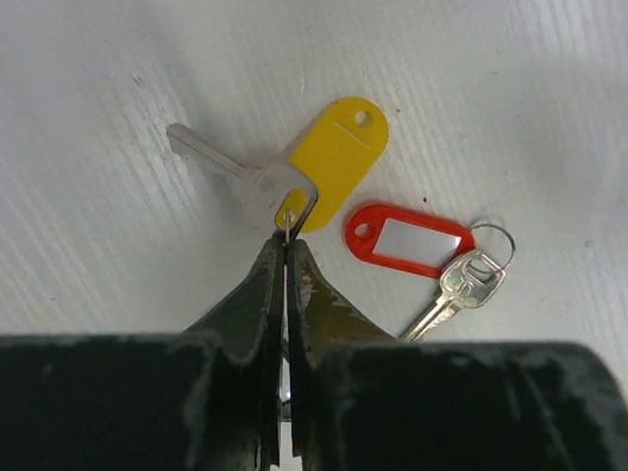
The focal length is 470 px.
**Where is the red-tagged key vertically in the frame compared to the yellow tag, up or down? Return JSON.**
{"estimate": "down"}

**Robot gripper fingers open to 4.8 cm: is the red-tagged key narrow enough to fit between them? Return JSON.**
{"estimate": true}

